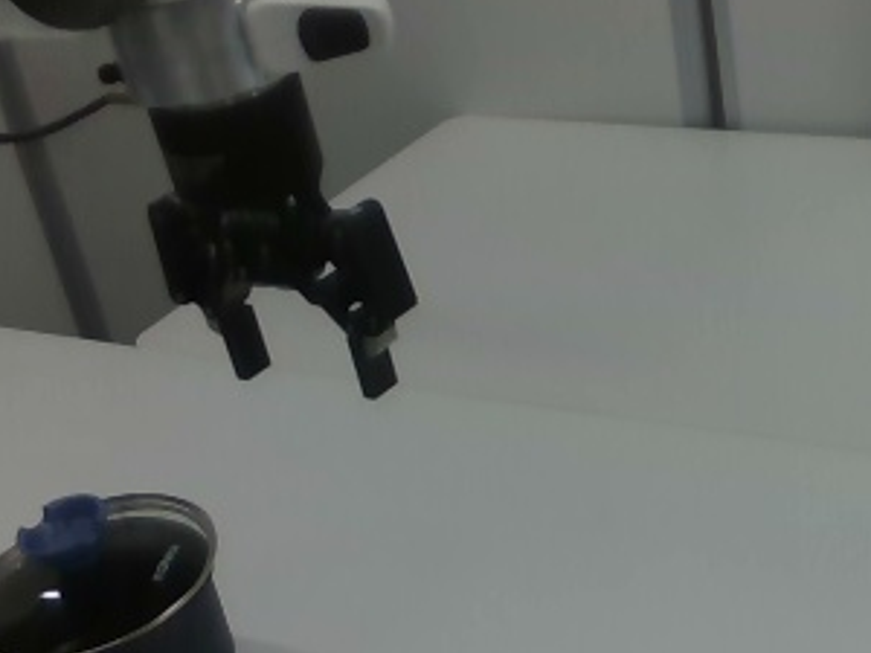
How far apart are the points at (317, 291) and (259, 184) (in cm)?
6.1
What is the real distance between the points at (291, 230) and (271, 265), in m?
0.022
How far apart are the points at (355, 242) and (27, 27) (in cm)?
18.4
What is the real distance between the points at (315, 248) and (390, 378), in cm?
7.8
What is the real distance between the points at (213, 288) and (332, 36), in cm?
16.2
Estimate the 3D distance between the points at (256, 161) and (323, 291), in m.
0.073
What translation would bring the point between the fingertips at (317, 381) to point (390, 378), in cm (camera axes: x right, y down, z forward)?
4.5, 0.1, -3.5
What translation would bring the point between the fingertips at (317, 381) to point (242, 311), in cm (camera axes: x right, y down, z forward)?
-4.2, -3.8, 0.7
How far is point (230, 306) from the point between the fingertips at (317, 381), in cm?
6.2
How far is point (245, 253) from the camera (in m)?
0.902
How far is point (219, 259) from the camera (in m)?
0.907
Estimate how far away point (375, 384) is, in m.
0.912
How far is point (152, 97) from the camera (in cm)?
82.6
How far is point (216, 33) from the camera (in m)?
0.808
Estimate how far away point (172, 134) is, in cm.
84.2
